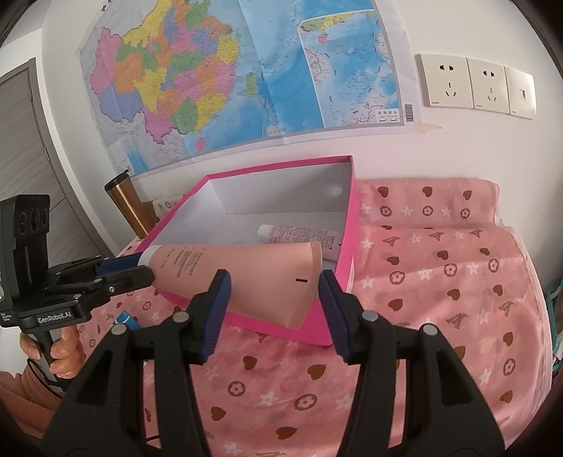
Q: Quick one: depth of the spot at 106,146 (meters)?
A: Approximately 0.603 meters
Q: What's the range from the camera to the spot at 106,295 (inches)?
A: Approximately 4.8 inches
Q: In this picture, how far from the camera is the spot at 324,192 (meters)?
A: Approximately 0.357 meters
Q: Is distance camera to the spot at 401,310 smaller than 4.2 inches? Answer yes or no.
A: No
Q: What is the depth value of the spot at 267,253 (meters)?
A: Approximately 0.128 meters
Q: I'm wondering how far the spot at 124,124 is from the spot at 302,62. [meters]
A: Approximately 0.554 meters
